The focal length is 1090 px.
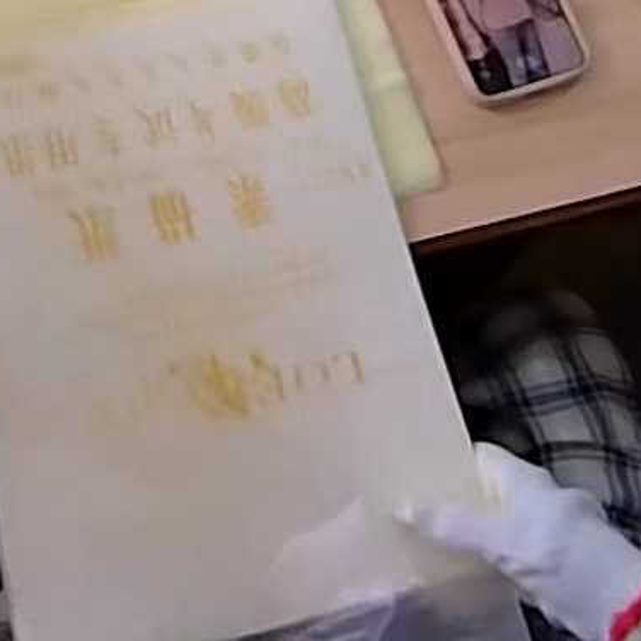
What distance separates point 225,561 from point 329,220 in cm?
21.1

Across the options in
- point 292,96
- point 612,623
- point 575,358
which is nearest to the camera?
point 612,623

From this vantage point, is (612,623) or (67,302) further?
(67,302)

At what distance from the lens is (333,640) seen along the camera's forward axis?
56.5 cm

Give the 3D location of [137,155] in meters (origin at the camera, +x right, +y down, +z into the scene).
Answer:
(-0.110, -0.099, 0.644)

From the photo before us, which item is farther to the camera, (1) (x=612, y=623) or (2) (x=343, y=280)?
(2) (x=343, y=280)

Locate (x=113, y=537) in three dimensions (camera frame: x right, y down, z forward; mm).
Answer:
(-106, 111, 557)

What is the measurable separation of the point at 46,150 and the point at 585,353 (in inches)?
15.36

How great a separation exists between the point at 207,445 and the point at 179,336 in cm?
6.9

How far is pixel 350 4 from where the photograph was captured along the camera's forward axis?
26.99 inches

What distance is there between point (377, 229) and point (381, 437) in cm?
12.5

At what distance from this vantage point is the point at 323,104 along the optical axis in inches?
26.08

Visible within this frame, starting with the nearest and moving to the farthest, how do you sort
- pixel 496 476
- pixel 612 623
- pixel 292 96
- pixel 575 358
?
1. pixel 612 623
2. pixel 496 476
3. pixel 292 96
4. pixel 575 358

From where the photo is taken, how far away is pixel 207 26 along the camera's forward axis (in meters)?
0.673

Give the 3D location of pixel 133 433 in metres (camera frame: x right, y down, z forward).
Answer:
(-0.100, 0.061, 0.582)

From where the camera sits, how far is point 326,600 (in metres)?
0.568

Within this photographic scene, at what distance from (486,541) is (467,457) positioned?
2.29 inches

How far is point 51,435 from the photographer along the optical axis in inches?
23.08

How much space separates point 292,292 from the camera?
0.642 metres

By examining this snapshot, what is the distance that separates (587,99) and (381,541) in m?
0.311

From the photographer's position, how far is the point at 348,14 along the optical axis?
68.4cm

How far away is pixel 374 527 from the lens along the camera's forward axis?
587 millimetres
